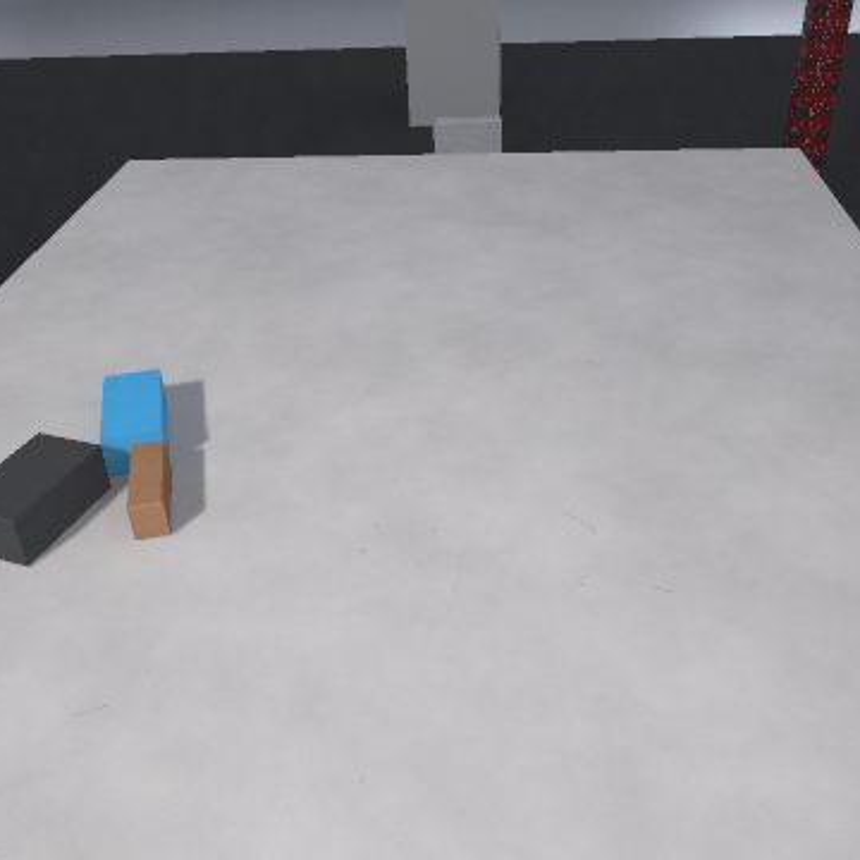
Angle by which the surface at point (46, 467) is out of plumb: 90 deg
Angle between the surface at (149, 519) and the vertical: 1 deg
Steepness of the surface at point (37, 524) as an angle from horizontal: 90 deg
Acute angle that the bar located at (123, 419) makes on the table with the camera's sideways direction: 76 deg
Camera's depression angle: 33 deg
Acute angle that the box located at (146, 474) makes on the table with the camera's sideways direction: 78 deg
